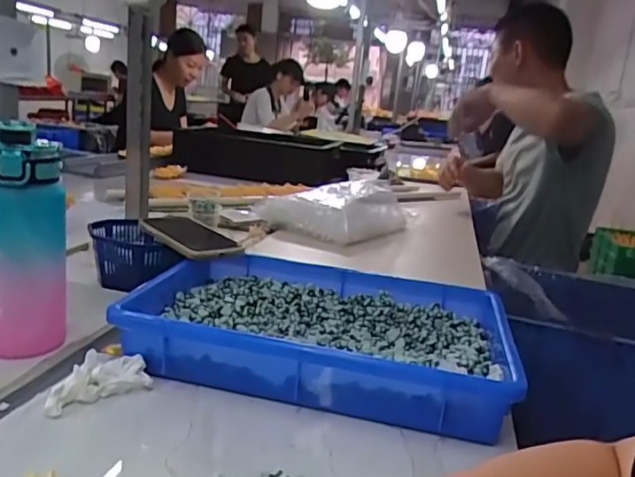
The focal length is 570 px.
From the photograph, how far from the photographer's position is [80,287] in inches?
28.07

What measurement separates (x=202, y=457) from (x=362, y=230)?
75.6 centimetres

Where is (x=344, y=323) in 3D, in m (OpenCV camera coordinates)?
(0.031, 0.099, 0.664)

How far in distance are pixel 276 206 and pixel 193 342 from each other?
0.705m

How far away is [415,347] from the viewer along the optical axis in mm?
630

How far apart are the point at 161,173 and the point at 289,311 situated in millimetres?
1056

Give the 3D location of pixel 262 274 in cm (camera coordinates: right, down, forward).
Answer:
(-6.9, 4.5, 70.4)

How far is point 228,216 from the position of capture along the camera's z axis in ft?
3.819

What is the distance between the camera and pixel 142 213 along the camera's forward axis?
1036mm

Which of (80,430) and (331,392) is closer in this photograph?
(80,430)

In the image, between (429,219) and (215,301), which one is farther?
(429,219)

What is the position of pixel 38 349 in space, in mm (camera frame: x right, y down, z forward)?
(-267, 106, 537)

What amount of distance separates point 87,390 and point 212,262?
266 mm

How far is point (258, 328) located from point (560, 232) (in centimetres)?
110.0

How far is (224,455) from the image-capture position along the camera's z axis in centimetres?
42.3

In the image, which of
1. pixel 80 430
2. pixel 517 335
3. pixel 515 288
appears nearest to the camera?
pixel 80 430

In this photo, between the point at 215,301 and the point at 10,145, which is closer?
the point at 10,145

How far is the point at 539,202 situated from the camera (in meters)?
1.424

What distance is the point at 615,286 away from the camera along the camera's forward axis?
4.198ft

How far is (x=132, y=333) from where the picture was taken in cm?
50.6

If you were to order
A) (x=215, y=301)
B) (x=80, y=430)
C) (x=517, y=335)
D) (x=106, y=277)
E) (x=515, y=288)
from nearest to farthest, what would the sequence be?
(x=80, y=430), (x=215, y=301), (x=106, y=277), (x=517, y=335), (x=515, y=288)

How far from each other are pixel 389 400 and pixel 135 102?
28.30 inches

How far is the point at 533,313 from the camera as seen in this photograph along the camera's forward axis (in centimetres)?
120.4
